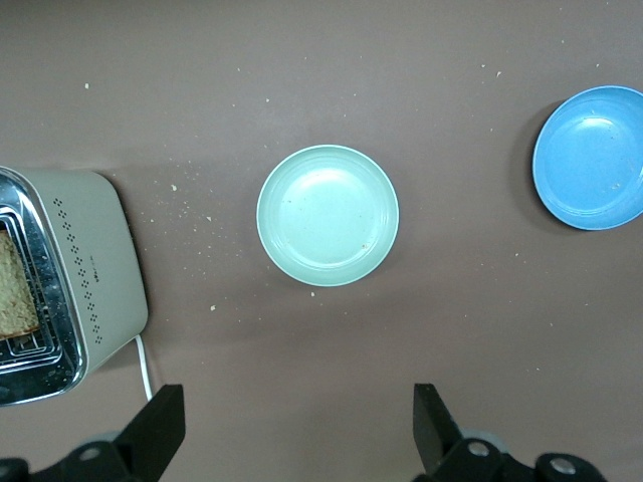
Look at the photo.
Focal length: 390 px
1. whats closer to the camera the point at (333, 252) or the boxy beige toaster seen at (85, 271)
The nearer one is the boxy beige toaster seen at (85, 271).
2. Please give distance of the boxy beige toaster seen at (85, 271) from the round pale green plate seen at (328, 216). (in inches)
The distance is about 12.1 inches.
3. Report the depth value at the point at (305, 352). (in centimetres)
Looks like 59.6 centimetres.
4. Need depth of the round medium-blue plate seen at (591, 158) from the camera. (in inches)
21.6 inches, roughly.
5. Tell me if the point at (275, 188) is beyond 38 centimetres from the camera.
Yes.
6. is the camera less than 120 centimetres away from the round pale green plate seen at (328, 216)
Yes.
